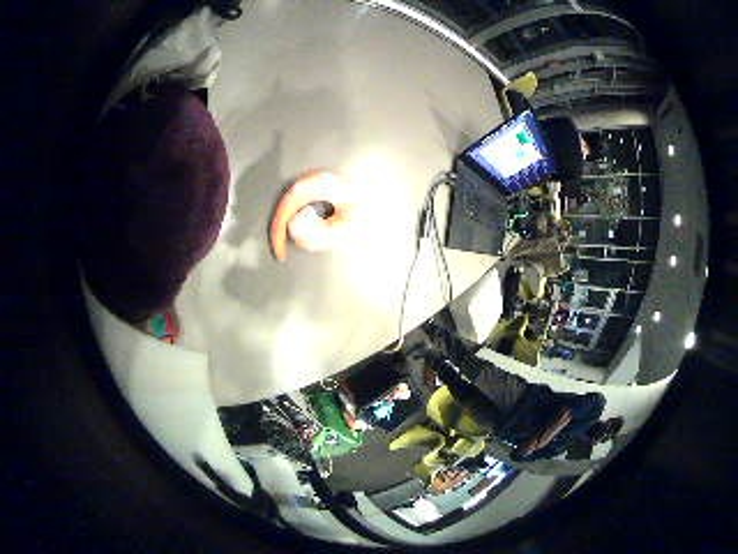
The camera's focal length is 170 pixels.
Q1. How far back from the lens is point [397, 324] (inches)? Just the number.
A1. 14

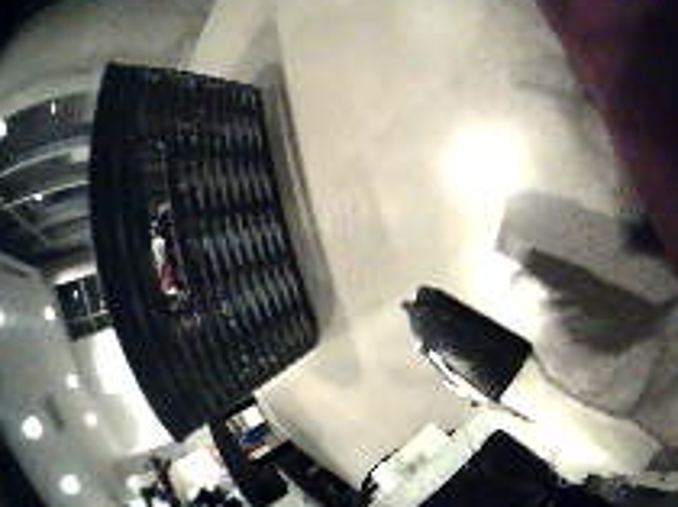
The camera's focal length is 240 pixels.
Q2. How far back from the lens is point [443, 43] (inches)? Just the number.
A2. 3

